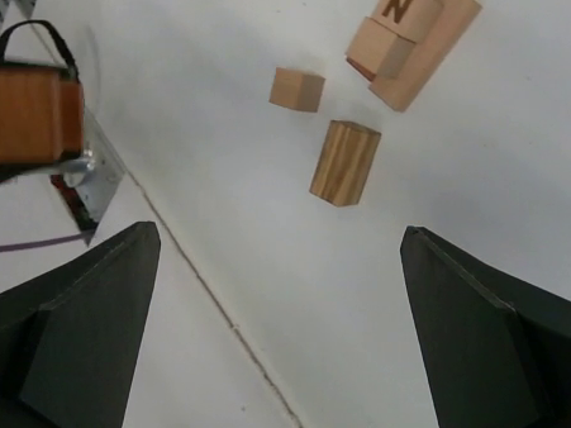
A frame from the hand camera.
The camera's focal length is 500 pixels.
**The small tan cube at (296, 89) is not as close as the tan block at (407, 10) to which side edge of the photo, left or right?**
right

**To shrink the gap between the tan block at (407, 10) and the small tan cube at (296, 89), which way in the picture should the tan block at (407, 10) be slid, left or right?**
left

